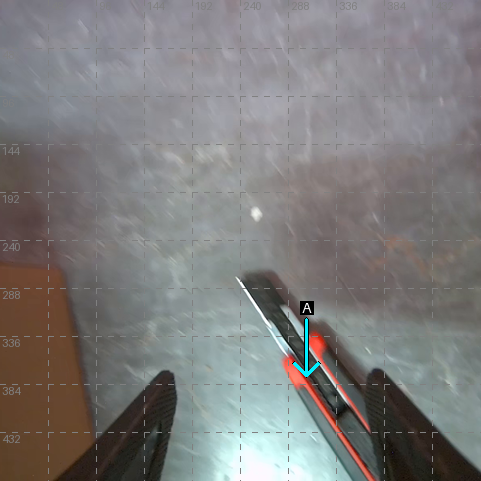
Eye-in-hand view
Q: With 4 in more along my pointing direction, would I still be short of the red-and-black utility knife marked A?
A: no
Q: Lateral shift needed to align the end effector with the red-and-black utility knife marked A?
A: For the fingers to line up with the red-and-black utility knife marked A, the hand should shift 1.0 in to the right.
